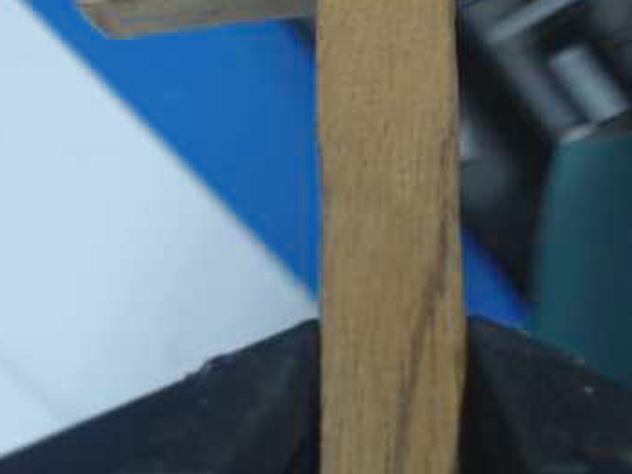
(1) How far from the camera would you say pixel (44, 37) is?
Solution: Roughly 47.1 cm.
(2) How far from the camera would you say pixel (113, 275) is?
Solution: Roughly 44.6 cm.
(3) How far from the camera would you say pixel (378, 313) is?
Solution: Roughly 13.1 cm.
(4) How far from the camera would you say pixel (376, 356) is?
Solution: Roughly 12.9 cm.
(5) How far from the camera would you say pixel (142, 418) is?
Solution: Roughly 9.2 cm.
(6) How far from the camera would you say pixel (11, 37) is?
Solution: Roughly 45.7 cm.
